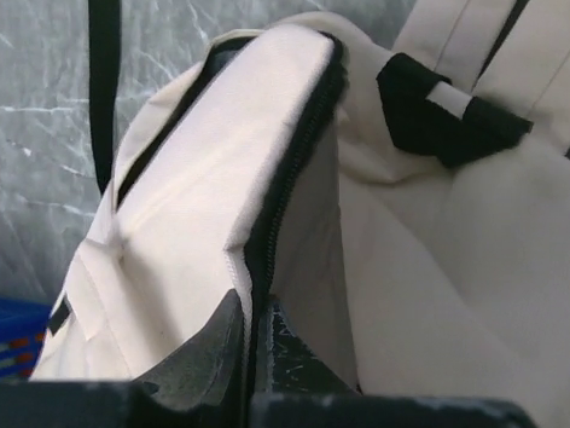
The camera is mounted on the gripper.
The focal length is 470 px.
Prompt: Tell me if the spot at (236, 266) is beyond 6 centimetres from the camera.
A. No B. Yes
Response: B

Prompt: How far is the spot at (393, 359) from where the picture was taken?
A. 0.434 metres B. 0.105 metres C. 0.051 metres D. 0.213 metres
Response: D

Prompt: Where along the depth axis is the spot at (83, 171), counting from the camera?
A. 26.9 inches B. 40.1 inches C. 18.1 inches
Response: C

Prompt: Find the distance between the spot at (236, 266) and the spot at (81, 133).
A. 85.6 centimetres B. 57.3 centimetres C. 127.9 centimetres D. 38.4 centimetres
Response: D

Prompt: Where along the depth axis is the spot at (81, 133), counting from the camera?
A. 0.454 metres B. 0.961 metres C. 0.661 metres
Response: A

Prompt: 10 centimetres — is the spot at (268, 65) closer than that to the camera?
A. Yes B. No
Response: B

